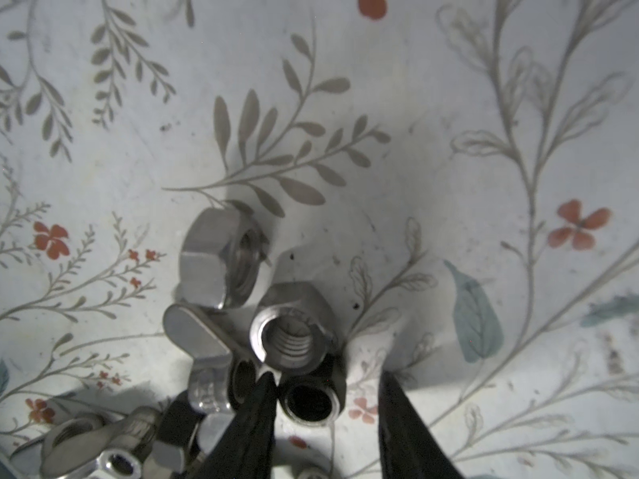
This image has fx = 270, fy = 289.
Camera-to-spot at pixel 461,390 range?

Close to 3.6 inches.

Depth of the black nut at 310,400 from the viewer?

It's 3.6 inches away.

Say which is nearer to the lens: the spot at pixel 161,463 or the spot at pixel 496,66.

The nearer one is the spot at pixel 496,66.

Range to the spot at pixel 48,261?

The depth is 4.0 inches.

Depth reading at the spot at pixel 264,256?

Close to 3.4 inches.

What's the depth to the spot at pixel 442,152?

Looks like 2.7 inches.

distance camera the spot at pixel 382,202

About 3.0 inches from the camera.

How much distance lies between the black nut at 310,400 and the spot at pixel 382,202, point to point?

Roughly 2.6 inches in a straight line.

